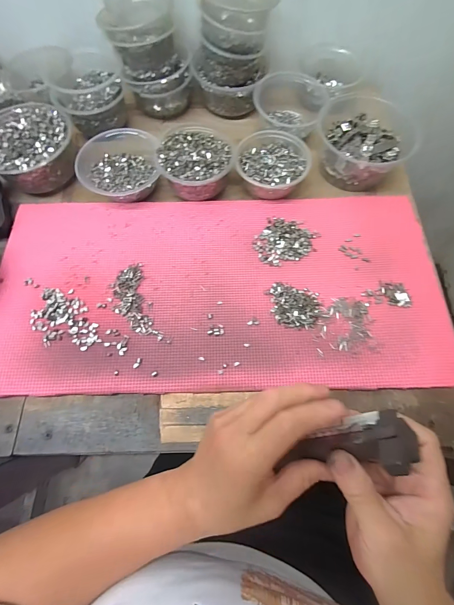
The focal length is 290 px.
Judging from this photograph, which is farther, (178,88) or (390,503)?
(178,88)

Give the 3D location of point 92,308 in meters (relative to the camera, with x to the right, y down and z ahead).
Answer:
(-0.167, 0.008, 0.364)

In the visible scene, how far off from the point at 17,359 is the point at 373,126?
56.6 cm

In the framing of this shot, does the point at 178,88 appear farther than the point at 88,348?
Yes

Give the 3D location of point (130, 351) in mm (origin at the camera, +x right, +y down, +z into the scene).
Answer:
(-114, 58, 345)

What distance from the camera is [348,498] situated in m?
0.20

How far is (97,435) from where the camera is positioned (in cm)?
32.5

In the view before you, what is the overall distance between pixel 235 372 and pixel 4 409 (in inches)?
10.37

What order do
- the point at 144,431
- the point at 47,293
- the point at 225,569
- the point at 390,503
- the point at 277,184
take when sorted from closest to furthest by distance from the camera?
the point at 390,503 → the point at 225,569 → the point at 144,431 → the point at 47,293 → the point at 277,184

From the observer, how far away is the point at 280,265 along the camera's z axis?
391mm

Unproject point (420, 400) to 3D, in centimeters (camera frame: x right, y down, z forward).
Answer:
(22.3, 11.4, 34.0)

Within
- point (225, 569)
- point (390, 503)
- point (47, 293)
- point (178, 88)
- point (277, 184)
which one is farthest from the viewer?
point (178, 88)

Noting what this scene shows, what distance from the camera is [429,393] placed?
0.34 meters

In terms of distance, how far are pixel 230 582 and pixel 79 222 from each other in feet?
1.42

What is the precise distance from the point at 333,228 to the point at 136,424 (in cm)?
36.0

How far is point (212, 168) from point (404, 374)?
352 mm

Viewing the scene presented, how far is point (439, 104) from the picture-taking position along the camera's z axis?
78.7cm

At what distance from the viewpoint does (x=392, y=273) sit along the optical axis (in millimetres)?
384

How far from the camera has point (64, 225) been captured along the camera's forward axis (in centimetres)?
41.2

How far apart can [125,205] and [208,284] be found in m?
0.18

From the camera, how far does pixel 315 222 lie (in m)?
0.42

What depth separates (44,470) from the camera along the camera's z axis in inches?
30.64

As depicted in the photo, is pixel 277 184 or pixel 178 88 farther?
pixel 178 88
